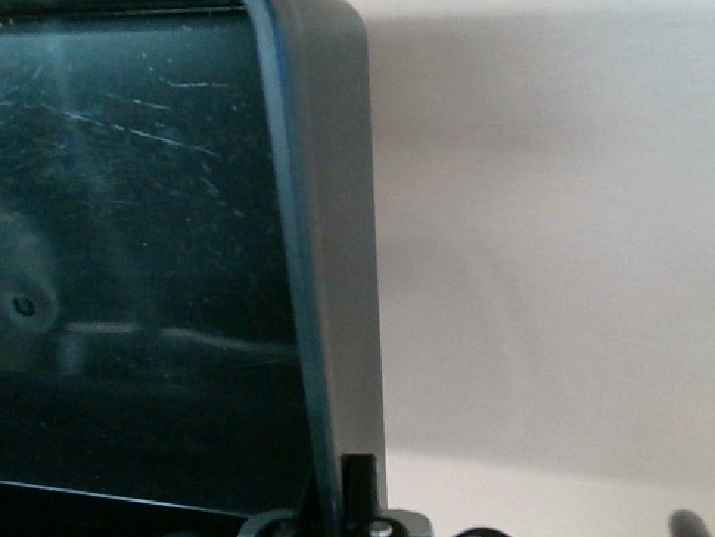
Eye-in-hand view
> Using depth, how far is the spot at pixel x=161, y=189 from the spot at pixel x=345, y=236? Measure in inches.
4.8 inches
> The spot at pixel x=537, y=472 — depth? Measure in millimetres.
363 millimetres
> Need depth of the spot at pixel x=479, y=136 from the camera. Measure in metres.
0.290 metres
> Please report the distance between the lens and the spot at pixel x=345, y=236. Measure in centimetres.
12.6 centimetres
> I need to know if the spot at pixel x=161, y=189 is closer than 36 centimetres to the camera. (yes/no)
yes
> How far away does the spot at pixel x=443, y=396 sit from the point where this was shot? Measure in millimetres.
360 millimetres
